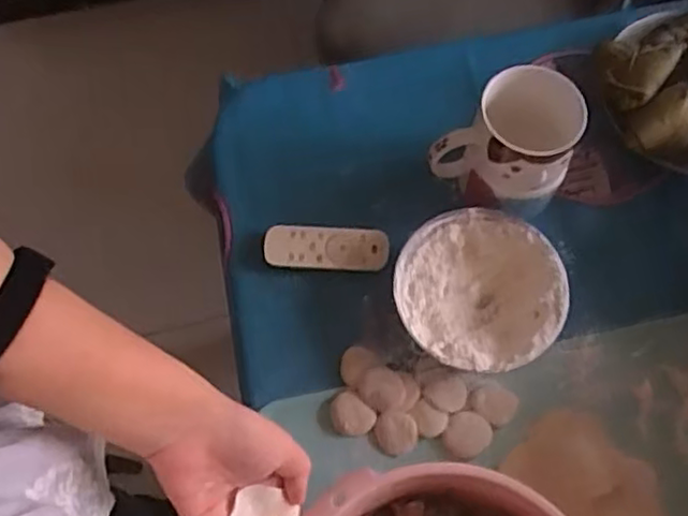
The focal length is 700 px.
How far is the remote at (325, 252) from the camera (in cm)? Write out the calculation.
Endpoints: (262, 246), (389, 252)
Real size ≈ 11.3 cm
Size in the image = √((389 − 262)² + (252 − 246)²) = 127 px
Distance = focal length × real size / size in the image = 700 × 11.3 / 127 = 62.3 cm
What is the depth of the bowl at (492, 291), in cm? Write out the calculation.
Endpoints: (392, 291), (570, 291)
Real size ≈ 14.8 cm
Size in the image = 570 − 392 = 178 px
Distance = focal length × real size / size in the image = 700 × 14.8 / 178 = 58.2 cm
